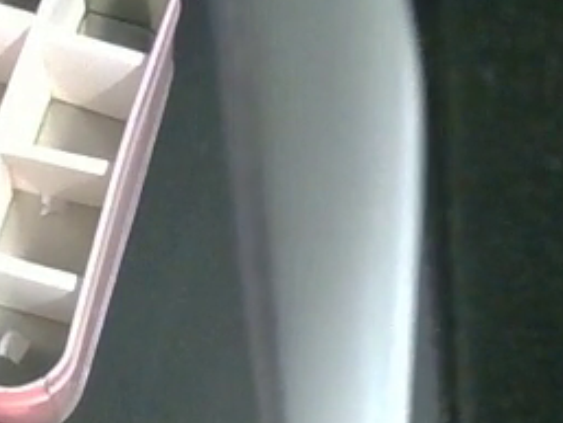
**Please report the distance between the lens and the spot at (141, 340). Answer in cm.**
36.8 centimetres.

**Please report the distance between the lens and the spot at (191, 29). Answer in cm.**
43.5 centimetres.

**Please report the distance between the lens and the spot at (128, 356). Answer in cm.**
36.5 centimetres.

